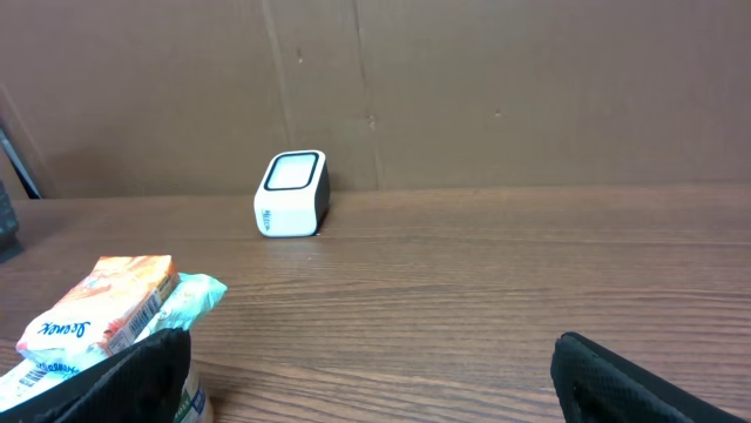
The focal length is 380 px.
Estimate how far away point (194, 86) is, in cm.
66.0
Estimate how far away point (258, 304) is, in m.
0.41
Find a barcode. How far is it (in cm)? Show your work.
Position in the image: (139, 321)
Endpoints: (131, 332), (156, 299)
Apparent size = √((156 - 131)² + (332 - 299)²) = 41 px
True size ≈ 2.3 cm
Depth = focal length · true size / apparent size = 380 · 2.3 / 41 = 21.3 cm
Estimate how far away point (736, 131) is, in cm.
50.0
